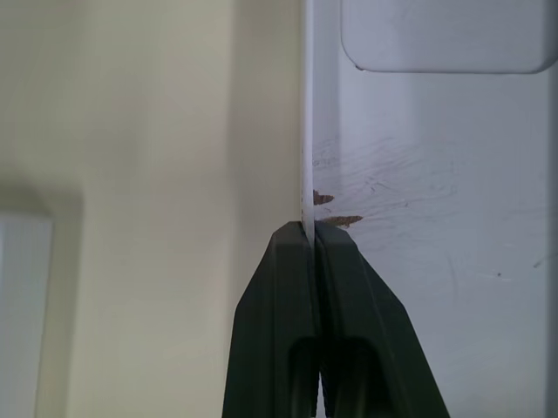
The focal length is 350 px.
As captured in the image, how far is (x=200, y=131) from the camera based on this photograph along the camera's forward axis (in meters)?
0.114

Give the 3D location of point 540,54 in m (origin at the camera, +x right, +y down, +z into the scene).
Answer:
(0.093, -0.054, 0.119)

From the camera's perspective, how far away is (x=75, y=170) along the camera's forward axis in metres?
0.114

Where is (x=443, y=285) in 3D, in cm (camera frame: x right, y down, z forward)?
(5.4, 2.5, 11.0)

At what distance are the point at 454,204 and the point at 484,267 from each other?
2.3cm

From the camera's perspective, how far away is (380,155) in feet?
0.373

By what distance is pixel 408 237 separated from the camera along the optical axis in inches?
4.40

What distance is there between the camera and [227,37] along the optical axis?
4.51 inches

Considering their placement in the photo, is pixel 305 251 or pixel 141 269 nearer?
pixel 305 251

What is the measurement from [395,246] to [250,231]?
47 mm

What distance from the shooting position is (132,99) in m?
0.115

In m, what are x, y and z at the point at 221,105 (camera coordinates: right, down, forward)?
(-0.017, -0.034, 0.114)

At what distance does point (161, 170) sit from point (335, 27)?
75 mm

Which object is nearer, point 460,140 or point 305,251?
point 305,251

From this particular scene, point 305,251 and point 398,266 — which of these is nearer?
point 305,251

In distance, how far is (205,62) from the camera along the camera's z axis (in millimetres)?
113

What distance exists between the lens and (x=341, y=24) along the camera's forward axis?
0.115 m

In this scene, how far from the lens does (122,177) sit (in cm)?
11.5

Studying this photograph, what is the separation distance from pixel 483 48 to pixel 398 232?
0.235ft

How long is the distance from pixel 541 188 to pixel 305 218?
90mm

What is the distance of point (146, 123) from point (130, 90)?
0.012 m
